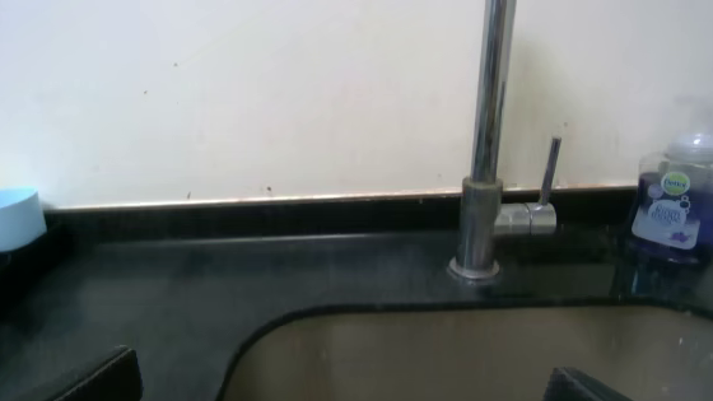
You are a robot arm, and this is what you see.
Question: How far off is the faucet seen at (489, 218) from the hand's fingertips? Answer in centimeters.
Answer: About 32.2 cm.

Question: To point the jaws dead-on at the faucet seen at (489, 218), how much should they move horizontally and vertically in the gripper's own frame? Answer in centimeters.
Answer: Right 13.1 cm / down 9.4 cm.

